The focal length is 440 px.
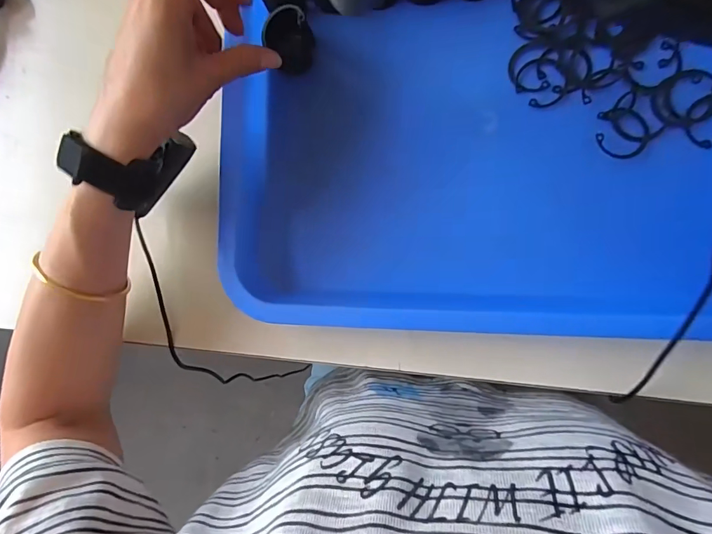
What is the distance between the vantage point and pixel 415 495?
0.708 feet

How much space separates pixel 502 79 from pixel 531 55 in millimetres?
25

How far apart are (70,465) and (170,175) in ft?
0.661

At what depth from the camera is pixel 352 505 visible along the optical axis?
21.4cm

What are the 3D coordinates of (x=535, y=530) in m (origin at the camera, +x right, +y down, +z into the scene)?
(0.074, 0.111, 0.193)

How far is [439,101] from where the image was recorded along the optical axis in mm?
343

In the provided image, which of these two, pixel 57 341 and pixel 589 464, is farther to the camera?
pixel 57 341

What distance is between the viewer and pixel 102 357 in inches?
12.20

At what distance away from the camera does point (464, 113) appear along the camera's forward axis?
0.339 meters

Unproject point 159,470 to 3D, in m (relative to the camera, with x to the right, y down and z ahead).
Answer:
(-0.515, 0.529, 1.095)

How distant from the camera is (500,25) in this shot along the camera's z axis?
333 millimetres

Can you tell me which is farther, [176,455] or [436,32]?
[176,455]

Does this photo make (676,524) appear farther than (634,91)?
No

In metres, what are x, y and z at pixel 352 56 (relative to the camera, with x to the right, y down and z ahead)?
(-0.004, -0.166, 0.342)

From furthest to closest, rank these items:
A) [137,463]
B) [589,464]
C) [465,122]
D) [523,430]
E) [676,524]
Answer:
1. [137,463]
2. [465,122]
3. [523,430]
4. [589,464]
5. [676,524]

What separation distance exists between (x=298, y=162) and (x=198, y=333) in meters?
0.166

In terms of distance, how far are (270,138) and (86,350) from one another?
0.207m

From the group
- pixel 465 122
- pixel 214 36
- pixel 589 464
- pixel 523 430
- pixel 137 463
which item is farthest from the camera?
pixel 137 463

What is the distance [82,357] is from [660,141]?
43.2cm

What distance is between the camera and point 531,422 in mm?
261

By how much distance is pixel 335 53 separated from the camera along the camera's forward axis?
1.114 feet

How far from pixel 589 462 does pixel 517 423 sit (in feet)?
0.149

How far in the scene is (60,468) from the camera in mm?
244
